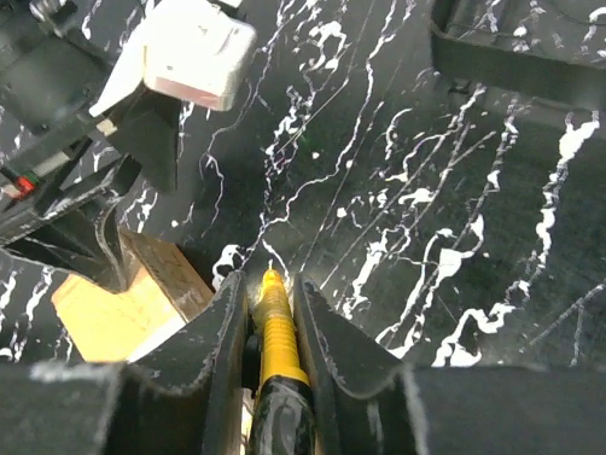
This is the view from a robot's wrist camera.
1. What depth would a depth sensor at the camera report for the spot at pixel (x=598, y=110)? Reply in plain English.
That's 28.8 centimetres.
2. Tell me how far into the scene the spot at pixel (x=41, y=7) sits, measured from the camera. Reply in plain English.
Approximately 21.1 centimetres.
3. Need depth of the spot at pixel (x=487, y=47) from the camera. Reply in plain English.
The depth is 26.2 centimetres.
